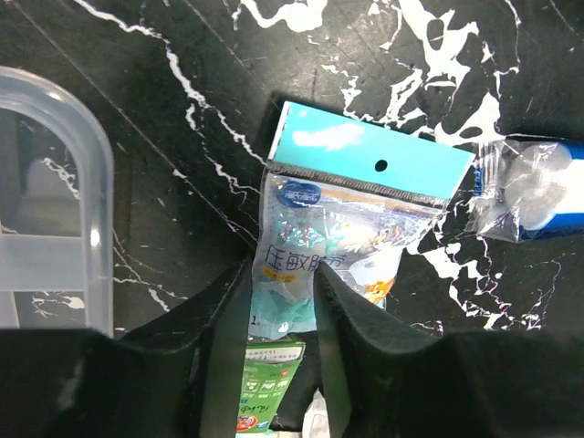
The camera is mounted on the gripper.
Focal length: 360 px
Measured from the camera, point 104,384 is 34 millimeters away.
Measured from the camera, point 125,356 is 38 millimeters away.
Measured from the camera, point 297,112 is 114 millimeters away.
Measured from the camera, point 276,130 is 117 millimeters away.
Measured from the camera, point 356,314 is 87 millimeters away.
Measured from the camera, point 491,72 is 128 millimeters away.
